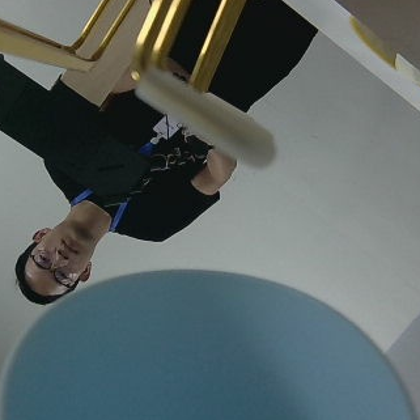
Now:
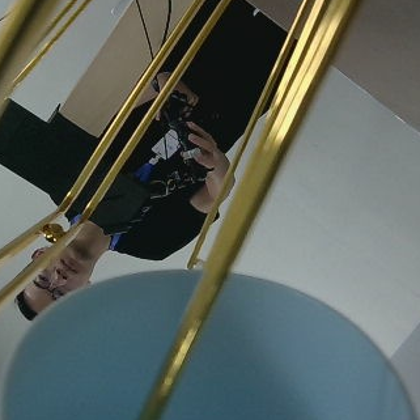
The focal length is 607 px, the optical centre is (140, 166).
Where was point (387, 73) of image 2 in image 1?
out of view
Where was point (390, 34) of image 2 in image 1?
out of view
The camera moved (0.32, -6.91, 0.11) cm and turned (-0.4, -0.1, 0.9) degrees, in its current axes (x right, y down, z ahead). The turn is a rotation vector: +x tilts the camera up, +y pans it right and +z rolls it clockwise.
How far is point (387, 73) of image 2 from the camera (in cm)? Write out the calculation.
Same point in image 1: out of view, so can't triangulate
Depth ≈ 46.6 cm
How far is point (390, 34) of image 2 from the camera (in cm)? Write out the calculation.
Same point in image 1: out of view, so can't triangulate
Depth ≈ 36.9 cm
